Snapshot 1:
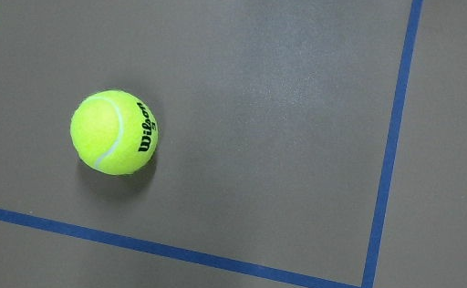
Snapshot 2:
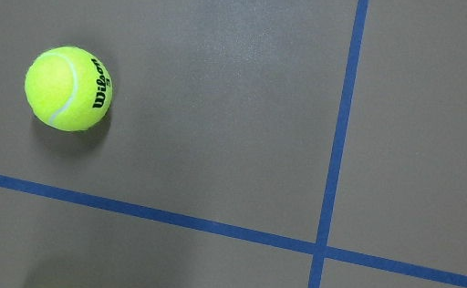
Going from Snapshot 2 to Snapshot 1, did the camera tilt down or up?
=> Up
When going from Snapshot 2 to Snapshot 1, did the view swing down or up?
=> Up
